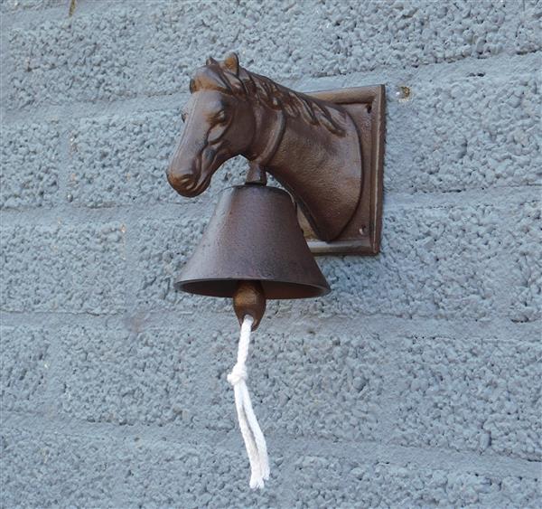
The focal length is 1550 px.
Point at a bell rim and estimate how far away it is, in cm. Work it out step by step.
Pixel: (264, 283)
Edges: (173, 285), (331, 290)
Size in pixels = √((331 - 173)² + (290 - 285)²) = 158 px
Actual size ≈ 10.8 cm
Distance from the camera = focal length · actual size / size in pixels = 1550 · 10.8 / 158 = 105.9 cm
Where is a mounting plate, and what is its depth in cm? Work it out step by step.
Pixel: (370, 174)
Edges: (350, 253), (367, 87)
Size in pixels = √((367 - 350)² + (253 - 87)²) = 167 px
Actual size ≈ 12.0 cm
Distance from the camera = focal length · actual size / size in pixels = 1550 · 12.0 / 167 = 111.4 cm
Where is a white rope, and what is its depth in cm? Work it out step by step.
Pixel: (247, 412)
Edges: (244, 318), (258, 486)
Size in pixels = √((258 - 244)² + (486 - 318)²) = 169 px
Actual size ≈ 11.2 cm
Distance from the camera = focal length · actual size / size in pixels = 1550 · 11.2 / 169 = 102.7 cm
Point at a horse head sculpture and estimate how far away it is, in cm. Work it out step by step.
Pixel: (270, 142)
Edges: (189, 102), (360, 185)
Size in pixels = √((360 - 189)² + (185 - 102)²) = 190 px
Actual size ≈ 13.0 cm
Distance from the camera = focal length · actual size / size in pixels = 1550 · 13.0 / 190 = 106.1 cm
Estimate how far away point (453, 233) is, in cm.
107.9
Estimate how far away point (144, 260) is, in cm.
120.6
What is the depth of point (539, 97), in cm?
106.2
